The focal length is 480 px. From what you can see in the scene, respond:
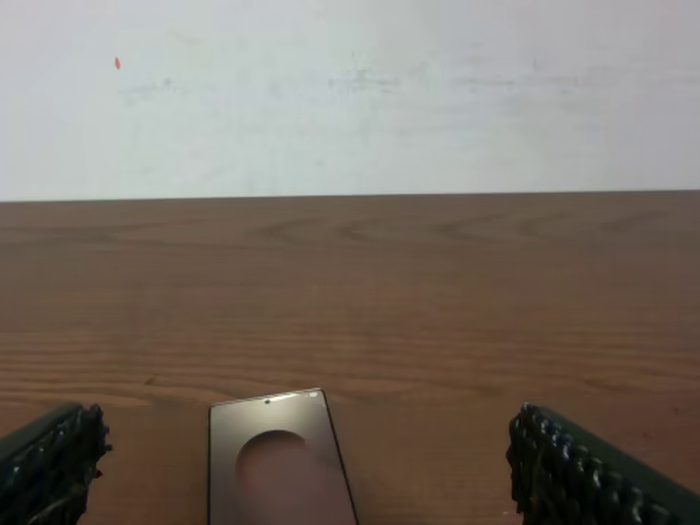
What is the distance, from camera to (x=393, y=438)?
296mm

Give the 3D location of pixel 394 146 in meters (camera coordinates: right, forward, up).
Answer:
(0.052, 0.583, 0.141)

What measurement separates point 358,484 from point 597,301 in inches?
11.11

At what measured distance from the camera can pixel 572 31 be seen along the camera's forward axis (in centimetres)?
55.1

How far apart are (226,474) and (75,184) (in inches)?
17.76

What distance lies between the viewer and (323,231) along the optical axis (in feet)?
1.715

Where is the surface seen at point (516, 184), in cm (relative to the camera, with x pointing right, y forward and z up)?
(21.4, 63.3, 10.1)

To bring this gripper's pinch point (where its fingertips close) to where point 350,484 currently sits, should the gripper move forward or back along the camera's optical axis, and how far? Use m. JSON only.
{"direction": "forward", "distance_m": 0.172}

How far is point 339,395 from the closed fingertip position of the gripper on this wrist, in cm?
23.5

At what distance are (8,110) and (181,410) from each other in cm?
43.9

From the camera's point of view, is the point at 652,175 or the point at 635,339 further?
the point at 652,175

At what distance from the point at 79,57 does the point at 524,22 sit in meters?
0.490

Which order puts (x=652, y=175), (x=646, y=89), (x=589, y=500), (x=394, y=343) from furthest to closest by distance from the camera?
(x=652, y=175)
(x=646, y=89)
(x=394, y=343)
(x=589, y=500)

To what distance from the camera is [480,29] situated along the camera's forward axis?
21.01 inches

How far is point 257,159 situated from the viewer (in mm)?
568

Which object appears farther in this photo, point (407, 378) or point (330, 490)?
point (407, 378)

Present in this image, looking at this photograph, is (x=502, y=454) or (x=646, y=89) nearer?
(x=502, y=454)

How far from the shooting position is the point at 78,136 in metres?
0.528

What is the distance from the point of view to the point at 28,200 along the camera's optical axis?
1.832ft

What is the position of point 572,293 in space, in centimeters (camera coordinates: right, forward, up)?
(19.7, 43.9, -2.8)

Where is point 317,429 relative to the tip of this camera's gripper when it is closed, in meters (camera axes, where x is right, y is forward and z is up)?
(-0.012, 0.198, -0.070)

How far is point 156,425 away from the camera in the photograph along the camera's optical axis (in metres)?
0.291

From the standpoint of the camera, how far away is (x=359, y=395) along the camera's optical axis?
323 mm

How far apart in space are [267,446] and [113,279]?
0.803 ft

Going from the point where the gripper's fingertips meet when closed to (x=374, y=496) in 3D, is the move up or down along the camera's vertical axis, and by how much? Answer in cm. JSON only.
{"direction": "down", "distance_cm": 9.5}

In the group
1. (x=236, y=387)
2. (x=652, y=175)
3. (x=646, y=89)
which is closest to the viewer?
(x=236, y=387)
